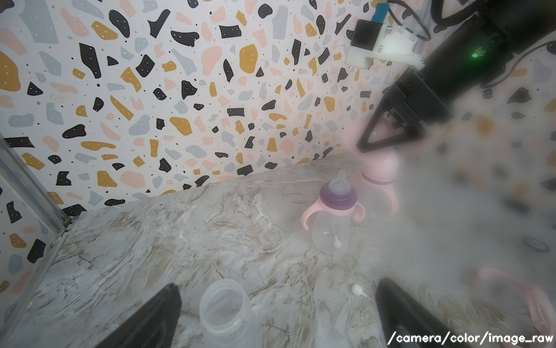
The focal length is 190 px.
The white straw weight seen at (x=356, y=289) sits 35.4 cm from the camera.
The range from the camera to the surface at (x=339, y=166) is 71.7 cm.
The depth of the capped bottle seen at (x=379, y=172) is 39.9 cm.
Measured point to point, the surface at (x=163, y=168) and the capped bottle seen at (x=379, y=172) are 58.3 cm apart.
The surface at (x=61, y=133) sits 45.3 cm from the camera.
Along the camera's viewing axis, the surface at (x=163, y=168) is 58.7 cm out.
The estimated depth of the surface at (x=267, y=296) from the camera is 36.0 cm.
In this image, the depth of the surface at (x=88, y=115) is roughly 45.7 cm.
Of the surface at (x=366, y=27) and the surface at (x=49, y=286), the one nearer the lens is the surface at (x=366, y=27).
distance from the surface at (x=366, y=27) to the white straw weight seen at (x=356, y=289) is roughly 37.8 cm
